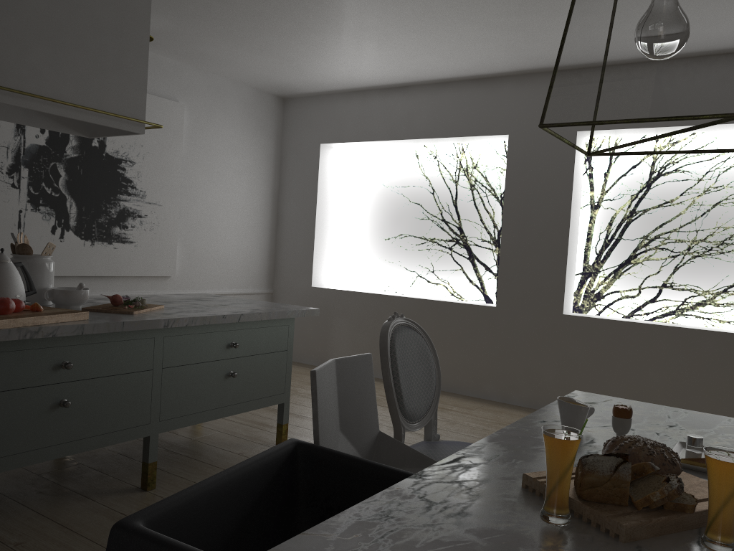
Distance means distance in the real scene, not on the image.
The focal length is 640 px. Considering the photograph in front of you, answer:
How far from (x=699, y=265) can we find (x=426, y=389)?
2.94 m

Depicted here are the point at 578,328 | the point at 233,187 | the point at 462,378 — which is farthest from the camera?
the point at 233,187

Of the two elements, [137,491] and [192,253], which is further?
[192,253]

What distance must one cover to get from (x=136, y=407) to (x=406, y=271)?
3.35 m

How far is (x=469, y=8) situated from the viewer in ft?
11.2

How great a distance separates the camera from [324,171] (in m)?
5.66

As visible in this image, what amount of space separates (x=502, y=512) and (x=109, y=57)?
236cm

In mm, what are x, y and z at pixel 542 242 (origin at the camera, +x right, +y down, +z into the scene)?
(1237, -230, 4487)

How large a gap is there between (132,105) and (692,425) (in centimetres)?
244

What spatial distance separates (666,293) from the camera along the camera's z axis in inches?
174

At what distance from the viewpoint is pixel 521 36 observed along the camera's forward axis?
381 centimetres

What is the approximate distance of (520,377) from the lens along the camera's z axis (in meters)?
4.57

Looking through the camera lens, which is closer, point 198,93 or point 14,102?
point 14,102

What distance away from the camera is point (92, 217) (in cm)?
428

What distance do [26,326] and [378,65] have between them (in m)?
3.26

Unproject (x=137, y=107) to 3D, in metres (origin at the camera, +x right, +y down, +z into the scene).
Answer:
(-0.99, -0.72, 2.74)

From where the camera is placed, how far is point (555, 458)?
1109mm

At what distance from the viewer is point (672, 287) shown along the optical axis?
439 cm

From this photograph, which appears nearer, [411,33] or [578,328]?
[411,33]

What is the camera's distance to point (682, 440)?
1.73 m

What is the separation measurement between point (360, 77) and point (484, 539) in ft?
14.4

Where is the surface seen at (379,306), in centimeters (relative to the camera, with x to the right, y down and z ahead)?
(10, 26, 524)

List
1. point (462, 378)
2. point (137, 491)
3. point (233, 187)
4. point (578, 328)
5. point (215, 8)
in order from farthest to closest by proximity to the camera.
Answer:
1. point (233, 187)
2. point (462, 378)
3. point (578, 328)
4. point (215, 8)
5. point (137, 491)
